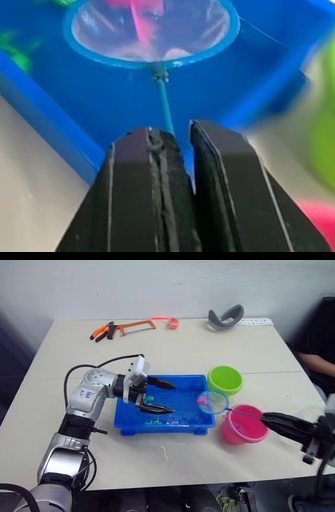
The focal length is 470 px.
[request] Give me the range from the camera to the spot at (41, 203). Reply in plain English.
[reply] Relative to the camera, the spot at (41, 203) sits at a depth of 31.0 centimetres.
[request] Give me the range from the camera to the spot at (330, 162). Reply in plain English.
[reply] Relative to the camera, the spot at (330, 162) sits at a depth of 29.7 centimetres.
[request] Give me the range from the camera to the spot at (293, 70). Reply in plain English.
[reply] Relative to the camera, the spot at (293, 70) sits at a depth of 28.5 centimetres.
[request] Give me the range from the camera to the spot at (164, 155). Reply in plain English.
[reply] Relative to the camera, the spot at (164, 155) sits at a depth of 7.9 centimetres.
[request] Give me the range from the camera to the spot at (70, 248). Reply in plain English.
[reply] Relative to the camera, the spot at (70, 248) sits at a depth of 6.4 centimetres.
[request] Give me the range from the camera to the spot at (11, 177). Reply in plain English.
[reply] Relative to the camera, the spot at (11, 177) sits at a depth of 31.9 centimetres.
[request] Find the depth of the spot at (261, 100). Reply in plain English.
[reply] The picture puts the spot at (261, 100) at a depth of 26.7 centimetres.
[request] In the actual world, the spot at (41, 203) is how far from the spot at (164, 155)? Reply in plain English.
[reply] The segment joining the spot at (41, 203) and the spot at (164, 155) has a length of 25.0 centimetres.
